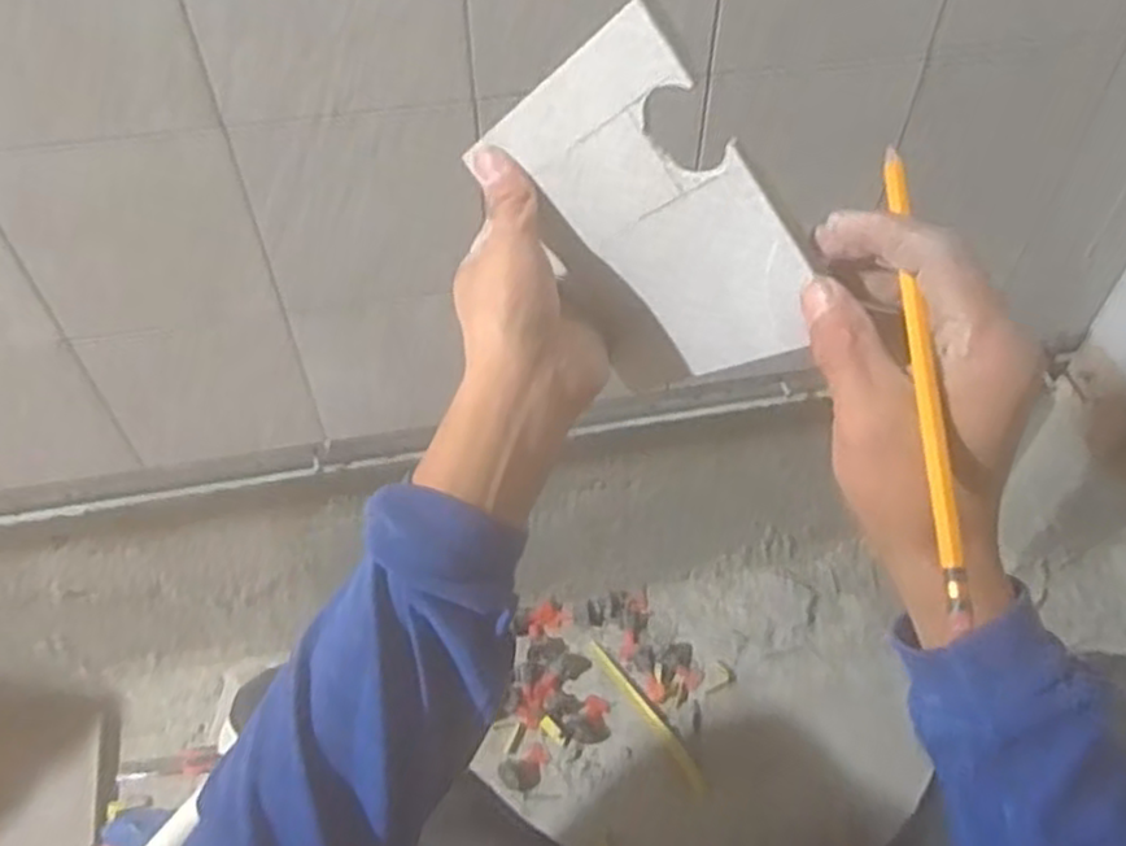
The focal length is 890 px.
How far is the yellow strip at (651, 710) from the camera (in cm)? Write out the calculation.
Endpoints: (591, 640), (704, 788)
Physical span: about 21.2 cm
Apparent span = sqrt((704 - 591)^2 + (788 - 640)^2) = 186 px
Distance from the camera = focal length * physical span / apparent span = 890 * 21.2 / 186 = 101.4 cm
